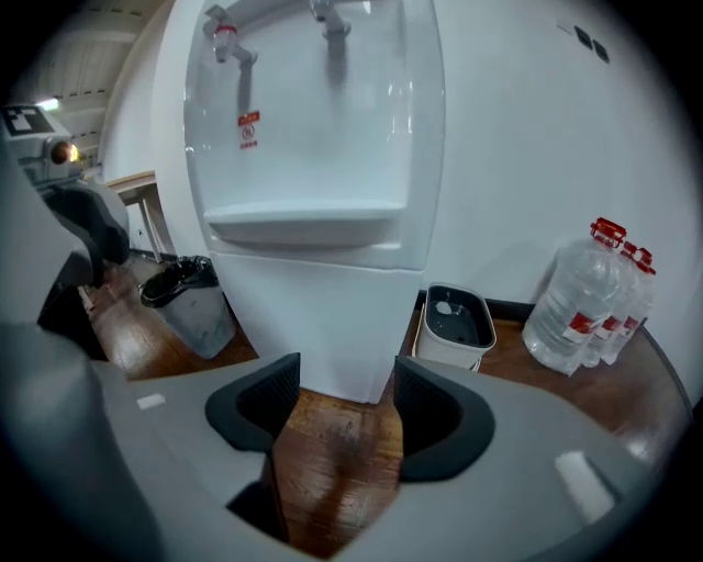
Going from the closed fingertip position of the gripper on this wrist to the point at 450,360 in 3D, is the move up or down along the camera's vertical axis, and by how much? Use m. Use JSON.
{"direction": "down", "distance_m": 0.134}

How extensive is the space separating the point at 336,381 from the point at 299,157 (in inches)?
14.51

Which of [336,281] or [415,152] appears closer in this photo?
[415,152]

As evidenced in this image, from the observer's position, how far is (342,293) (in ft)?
0.59

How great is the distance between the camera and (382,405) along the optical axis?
1.093ft

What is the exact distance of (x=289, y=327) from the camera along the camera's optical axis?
0.784ft

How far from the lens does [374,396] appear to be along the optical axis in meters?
0.31

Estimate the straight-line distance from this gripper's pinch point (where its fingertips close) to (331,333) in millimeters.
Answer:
118

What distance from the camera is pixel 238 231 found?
5.56 inches

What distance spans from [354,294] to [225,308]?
0.50m

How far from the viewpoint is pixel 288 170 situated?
15.1cm

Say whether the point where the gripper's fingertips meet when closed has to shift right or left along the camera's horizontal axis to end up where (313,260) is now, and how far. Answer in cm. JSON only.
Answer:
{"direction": "left", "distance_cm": 3.1}

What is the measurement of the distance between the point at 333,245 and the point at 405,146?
100 mm

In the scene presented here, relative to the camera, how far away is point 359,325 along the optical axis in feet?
0.65

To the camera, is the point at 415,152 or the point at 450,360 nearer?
the point at 415,152

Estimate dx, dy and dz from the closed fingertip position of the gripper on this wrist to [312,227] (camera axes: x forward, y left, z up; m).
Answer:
(0.021, 0.024, 0.092)

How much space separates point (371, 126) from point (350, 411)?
1.622 feet

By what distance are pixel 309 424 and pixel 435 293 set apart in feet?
1.59

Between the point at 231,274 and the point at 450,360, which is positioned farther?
the point at 450,360

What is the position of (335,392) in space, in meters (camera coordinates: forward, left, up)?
(0.332, 0.036, -0.264)

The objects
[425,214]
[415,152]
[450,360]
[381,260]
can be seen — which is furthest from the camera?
[450,360]

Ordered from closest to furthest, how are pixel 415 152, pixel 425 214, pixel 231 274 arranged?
pixel 415 152 < pixel 425 214 < pixel 231 274

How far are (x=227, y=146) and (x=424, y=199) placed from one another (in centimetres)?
23.3

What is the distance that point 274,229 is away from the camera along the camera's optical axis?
0.13 m

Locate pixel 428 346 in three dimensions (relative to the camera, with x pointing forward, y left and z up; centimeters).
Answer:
(32.2, -16.7, -15.0)

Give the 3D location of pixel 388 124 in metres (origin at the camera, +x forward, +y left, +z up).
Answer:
(0.105, -0.030, 0.125)

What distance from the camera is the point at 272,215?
119 millimetres
